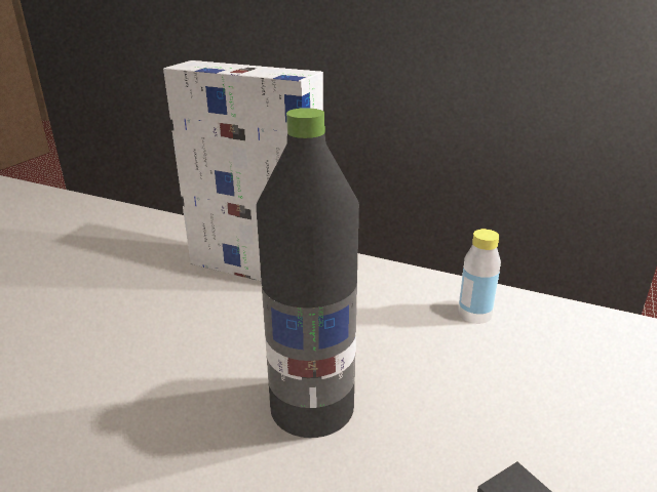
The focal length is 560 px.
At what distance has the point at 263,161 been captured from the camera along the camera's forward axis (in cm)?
71.2

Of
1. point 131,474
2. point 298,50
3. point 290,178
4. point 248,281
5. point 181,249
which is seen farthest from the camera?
point 298,50

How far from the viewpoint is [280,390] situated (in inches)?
21.02

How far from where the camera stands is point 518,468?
1.462 ft

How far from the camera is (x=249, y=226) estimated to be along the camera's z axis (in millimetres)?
768

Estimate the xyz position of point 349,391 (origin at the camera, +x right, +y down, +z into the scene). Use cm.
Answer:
(2.1, 14.3, 54.9)

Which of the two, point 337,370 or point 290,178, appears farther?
point 337,370

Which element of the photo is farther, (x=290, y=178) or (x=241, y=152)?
(x=241, y=152)

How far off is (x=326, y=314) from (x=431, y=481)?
18.2 cm

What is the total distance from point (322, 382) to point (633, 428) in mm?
318

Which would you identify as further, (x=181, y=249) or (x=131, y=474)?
(x=181, y=249)

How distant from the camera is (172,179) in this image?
146.5 cm

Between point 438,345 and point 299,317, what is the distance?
25.7cm

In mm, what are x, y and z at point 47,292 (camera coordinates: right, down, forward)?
(-393, 65, 782)

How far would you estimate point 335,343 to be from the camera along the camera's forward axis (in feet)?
1.651

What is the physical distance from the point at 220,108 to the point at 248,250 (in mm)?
201

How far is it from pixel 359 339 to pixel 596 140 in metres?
0.613

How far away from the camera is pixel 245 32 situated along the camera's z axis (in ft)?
3.902

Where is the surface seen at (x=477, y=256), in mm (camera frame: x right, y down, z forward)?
(181, 13, 678)

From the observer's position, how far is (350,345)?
52.3 cm

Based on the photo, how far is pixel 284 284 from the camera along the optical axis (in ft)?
1.543

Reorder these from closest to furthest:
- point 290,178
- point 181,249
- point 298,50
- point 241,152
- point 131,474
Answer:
point 290,178 < point 131,474 < point 241,152 < point 181,249 < point 298,50

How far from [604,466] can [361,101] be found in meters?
0.825
